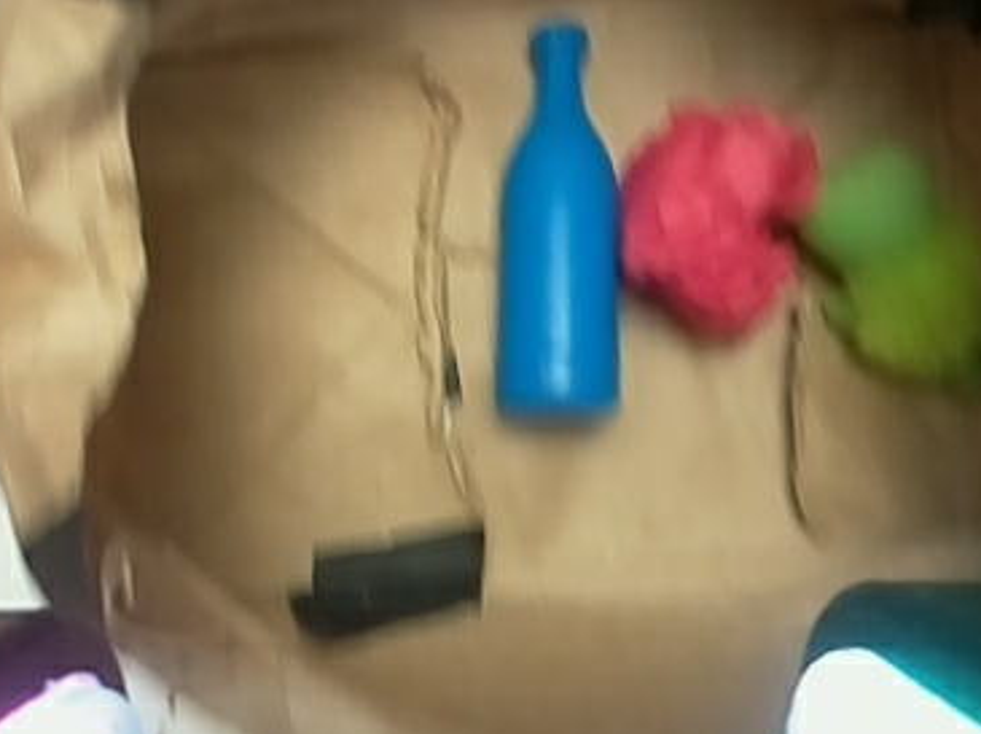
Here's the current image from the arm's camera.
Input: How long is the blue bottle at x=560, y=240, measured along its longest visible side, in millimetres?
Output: 115 mm
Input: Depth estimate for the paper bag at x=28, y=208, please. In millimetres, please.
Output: 155 mm
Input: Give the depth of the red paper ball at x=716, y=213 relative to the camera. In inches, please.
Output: 8.6 in
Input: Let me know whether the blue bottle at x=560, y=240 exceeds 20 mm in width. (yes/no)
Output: yes
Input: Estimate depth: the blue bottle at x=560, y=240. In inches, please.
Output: 9.1 in
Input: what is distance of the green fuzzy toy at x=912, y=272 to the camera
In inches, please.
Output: 9.1 in
